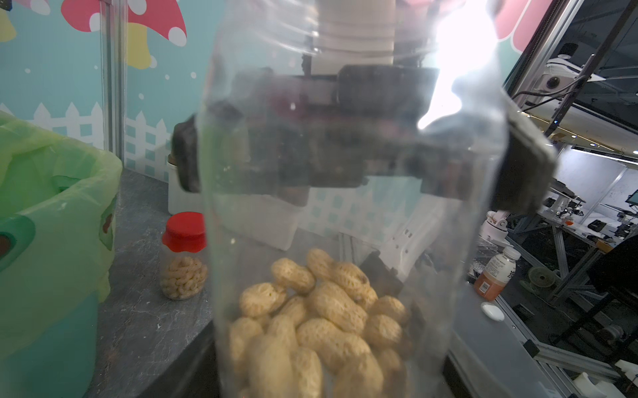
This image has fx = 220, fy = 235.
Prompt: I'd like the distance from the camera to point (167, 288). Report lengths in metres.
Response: 0.364 metres.

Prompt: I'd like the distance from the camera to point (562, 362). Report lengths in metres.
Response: 0.542 metres.

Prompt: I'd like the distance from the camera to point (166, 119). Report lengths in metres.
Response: 0.657 metres.

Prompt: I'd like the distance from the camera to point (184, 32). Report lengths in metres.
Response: 0.581 metres.

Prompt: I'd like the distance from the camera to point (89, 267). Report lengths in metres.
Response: 0.178 metres.

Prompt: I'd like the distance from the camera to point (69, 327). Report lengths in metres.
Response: 0.183 metres.

